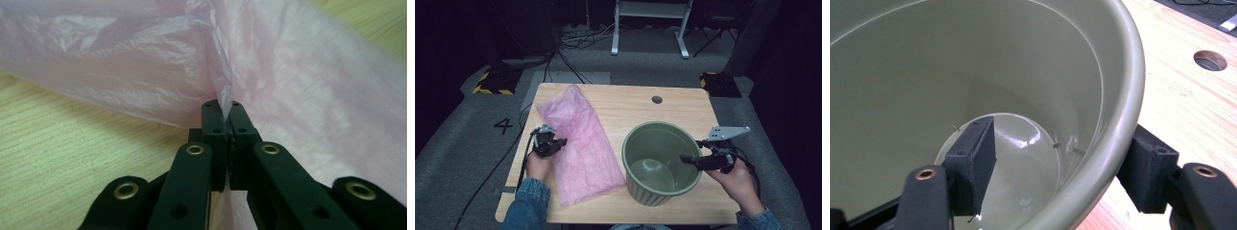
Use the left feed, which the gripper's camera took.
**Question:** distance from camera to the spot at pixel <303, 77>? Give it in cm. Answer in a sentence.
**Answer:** The spot at pixel <303, 77> sits 16.2 centimeters from the camera.

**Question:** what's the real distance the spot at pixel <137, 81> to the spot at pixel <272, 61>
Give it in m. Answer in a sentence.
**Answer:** distance from the spot at pixel <137, 81> to the spot at pixel <272, 61> is roughly 0.106 meters

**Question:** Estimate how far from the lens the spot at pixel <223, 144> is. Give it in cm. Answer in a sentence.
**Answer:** Looking through the camera, the spot at pixel <223, 144> is about 8.1 centimeters away.

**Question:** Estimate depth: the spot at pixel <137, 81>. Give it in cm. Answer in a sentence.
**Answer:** From where the picture was taken, the spot at pixel <137, 81> is about 11.4 centimeters away.

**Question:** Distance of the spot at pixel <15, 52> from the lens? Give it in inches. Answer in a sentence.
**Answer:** Seen from the camera, the spot at pixel <15, 52> lies at a depth of 4.2 inches.

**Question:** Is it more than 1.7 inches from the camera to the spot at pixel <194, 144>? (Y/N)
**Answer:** Y

